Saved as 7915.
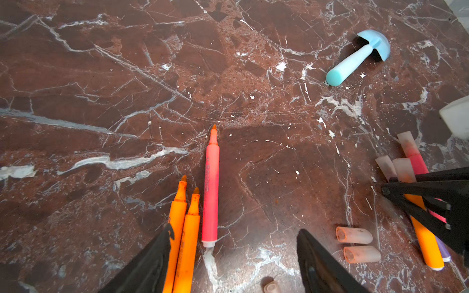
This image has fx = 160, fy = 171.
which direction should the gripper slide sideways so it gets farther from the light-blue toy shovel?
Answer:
left
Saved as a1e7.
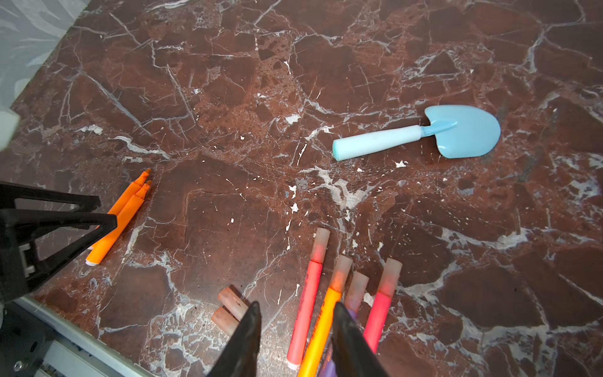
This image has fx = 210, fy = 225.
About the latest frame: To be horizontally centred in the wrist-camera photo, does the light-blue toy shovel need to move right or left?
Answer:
left
